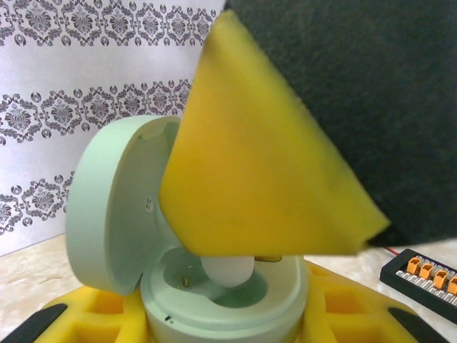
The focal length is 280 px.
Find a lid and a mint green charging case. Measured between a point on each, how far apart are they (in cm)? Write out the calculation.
Lid: at (129, 142), depth ≈ 5.6 cm
Mint green charging case: at (124, 248), depth ≈ 6.0 cm
Offset across the image ≈ 2.2 cm
Depth offset = 6.0 − 5.6 = 0.4 cm
Straight-line distance = √(offset across the image² + depth offset²) = √(2.2² + 0.4²) = 2.2 cm
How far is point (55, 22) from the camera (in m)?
0.417
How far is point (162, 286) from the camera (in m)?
0.060
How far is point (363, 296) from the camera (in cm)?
6.5
